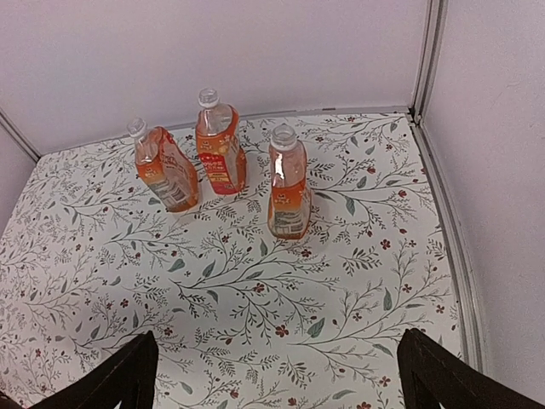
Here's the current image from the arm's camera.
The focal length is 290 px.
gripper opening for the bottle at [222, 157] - 67 millimetres
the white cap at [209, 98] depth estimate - 394 millimetres
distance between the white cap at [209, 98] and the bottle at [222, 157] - 92 millimetres
